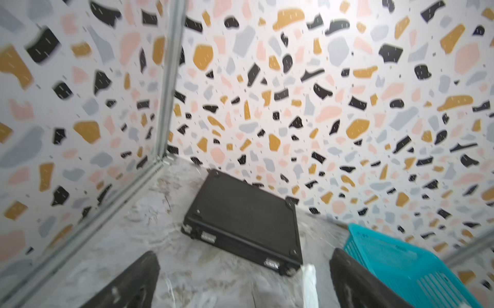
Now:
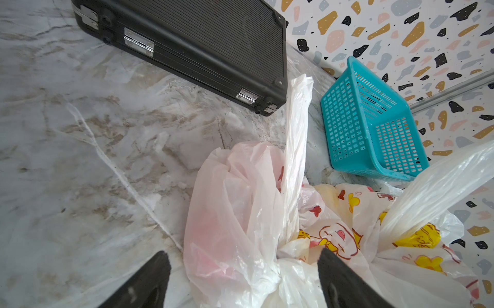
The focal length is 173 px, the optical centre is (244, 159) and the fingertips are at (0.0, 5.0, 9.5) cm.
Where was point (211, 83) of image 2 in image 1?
[246, 255]
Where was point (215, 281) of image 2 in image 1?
out of view
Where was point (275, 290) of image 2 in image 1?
out of view
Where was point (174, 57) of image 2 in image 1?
[225, 243]
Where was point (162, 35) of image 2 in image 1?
[221, 233]
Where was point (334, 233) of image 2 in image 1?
out of view
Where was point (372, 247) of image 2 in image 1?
out of view
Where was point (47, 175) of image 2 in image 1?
out of view
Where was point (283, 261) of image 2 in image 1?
out of view
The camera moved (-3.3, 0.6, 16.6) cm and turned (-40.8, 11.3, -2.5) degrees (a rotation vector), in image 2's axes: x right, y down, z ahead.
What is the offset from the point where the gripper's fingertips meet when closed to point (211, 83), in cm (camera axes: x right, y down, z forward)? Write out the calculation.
In image 1: (246, 255)
Lens distortion: small, but non-square pixels can throw off triangulation
Depth ≈ 27.1 cm
Right of the camera ≈ -5.2 cm
Down from the camera ≈ -11.3 cm
Offset = (right, down, depth) - fingertips = (-5.2, -11.3, 27.1) - (0.0, 5.0, 9.5) = (-5.2, -16.3, 17.6) cm
Between the fingers? no
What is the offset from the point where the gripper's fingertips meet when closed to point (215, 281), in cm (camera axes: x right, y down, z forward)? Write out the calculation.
In image 1: out of view, so can't triangulate
Depth ≈ 13.4 cm
Right of the camera ≈ -2.2 cm
Down from the camera ≈ 8.8 cm
Offset = (right, down, depth) - fingertips = (-2.2, 8.8, 13.4) - (0.0, 5.0, 9.5) = (-2.2, 3.8, 3.9) cm
Between the fingers? no
